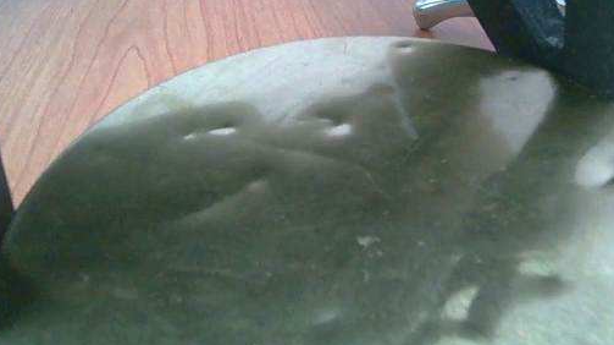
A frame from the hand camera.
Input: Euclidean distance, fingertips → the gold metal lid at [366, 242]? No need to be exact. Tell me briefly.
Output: The separation between the fingertips and the gold metal lid at [366, 242] measures 5 centimeters.
